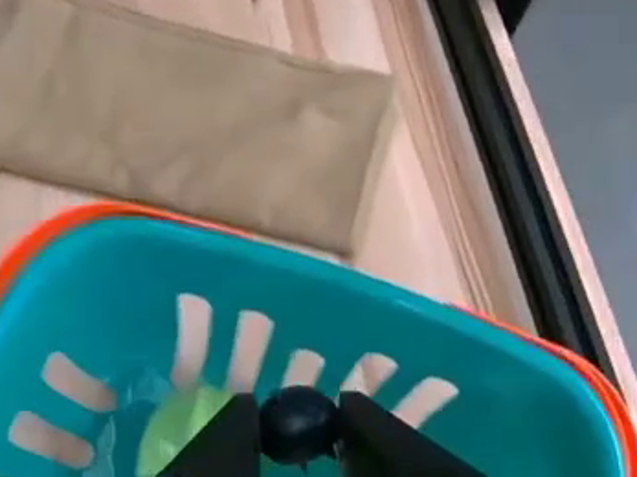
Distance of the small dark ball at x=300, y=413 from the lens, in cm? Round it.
About 10 cm.
